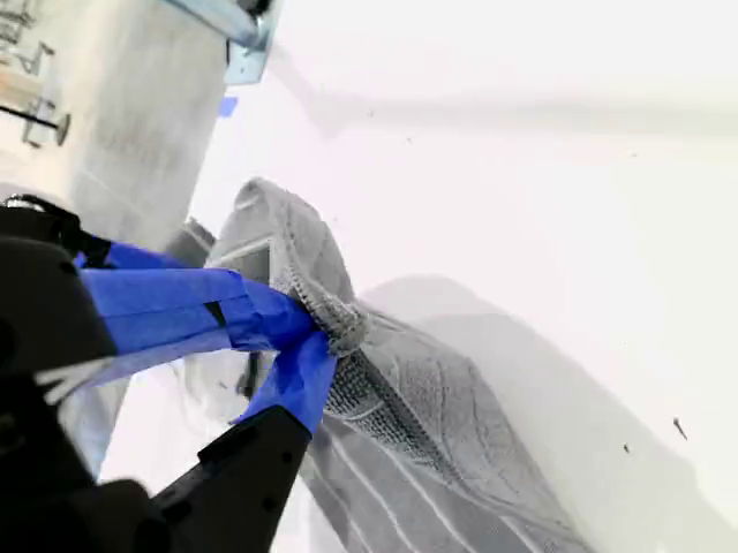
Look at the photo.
I want to know how far pixel (659,399) is from the camera. No need to be exact. Reply in plain English.
The distance between the lens and pixel (659,399) is 9 inches.

At what distance from the camera does pixel (418,216) appear? No need to be exact. Reply in plain English.
Judging by eye, pixel (418,216) is 13 inches from the camera.

how far between pixel (677,322) and pixel (631,494)
No need to be exact. Reply in plain English.
Measured point to point, pixel (677,322) and pixel (631,494) are 3 inches apart.

